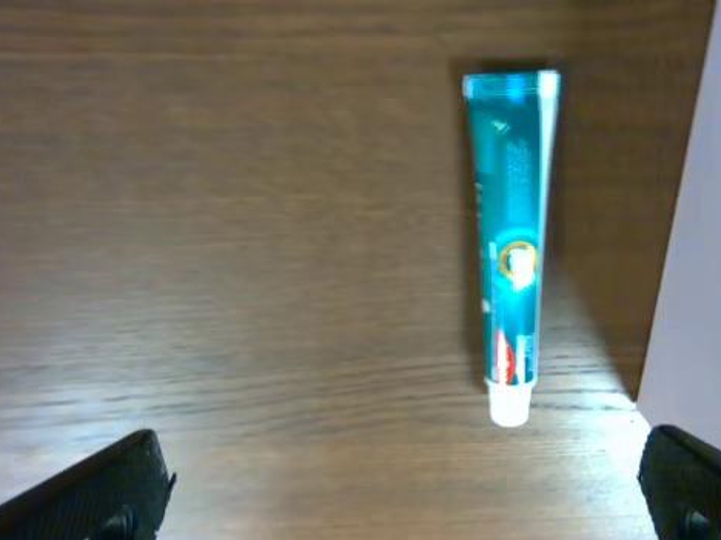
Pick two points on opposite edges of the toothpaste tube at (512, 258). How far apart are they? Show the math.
Physical size ~ 14.6 cm
Edges: (512, 73), (512, 426)
Apparent size = 426 - 73 = 353 px
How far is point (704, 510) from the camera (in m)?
0.077
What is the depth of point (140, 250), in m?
0.207
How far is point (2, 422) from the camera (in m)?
0.235
